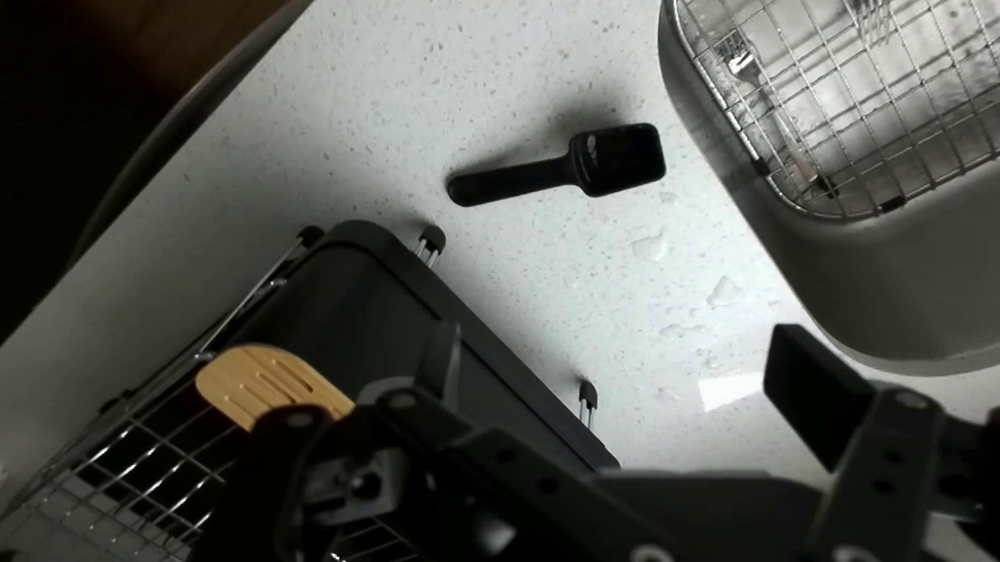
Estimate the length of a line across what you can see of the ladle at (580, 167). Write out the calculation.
True span: about 14.6 cm
Edge pixels: (455, 203), (661, 145)
Apparent span = sqrt((661 - 455)^2 + (203 - 145)^2) = 214 px
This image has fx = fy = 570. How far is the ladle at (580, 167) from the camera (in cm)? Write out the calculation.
Distance = focal length * true span / apparent span = 570 * 14.6 / 214 = 38.9 cm
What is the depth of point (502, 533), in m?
0.086
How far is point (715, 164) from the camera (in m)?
0.390
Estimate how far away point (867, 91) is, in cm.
55.4
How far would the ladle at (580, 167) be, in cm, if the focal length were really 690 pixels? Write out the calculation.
Distance = focal length * true span / apparent span = 690 * 14.6 / 214 = 47.1 cm
